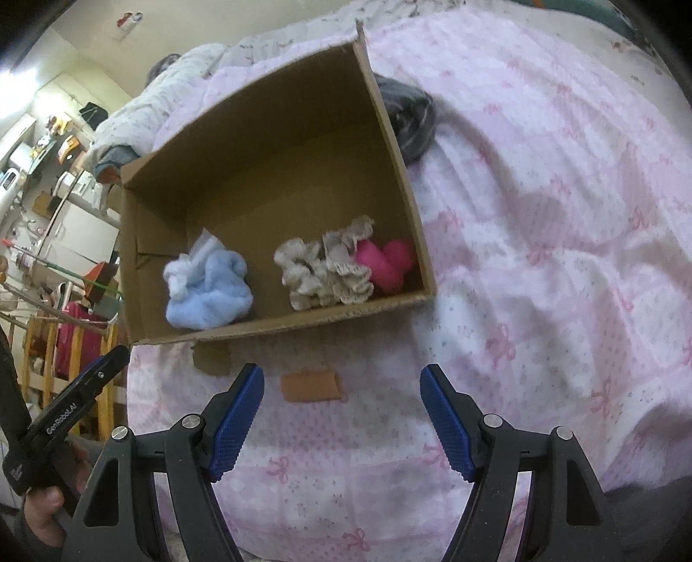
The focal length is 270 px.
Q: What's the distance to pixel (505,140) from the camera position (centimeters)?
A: 19.9 centimeters
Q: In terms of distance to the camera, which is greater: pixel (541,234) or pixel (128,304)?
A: pixel (128,304)
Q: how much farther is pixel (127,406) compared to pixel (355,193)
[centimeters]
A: 7.0 centimeters
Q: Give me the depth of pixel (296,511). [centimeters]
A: 16.2 centimeters
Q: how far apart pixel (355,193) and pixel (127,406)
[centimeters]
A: 45.4 centimeters
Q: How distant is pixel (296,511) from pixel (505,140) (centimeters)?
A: 39.2 centimeters
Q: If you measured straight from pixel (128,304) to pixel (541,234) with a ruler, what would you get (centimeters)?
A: 39.7 centimeters
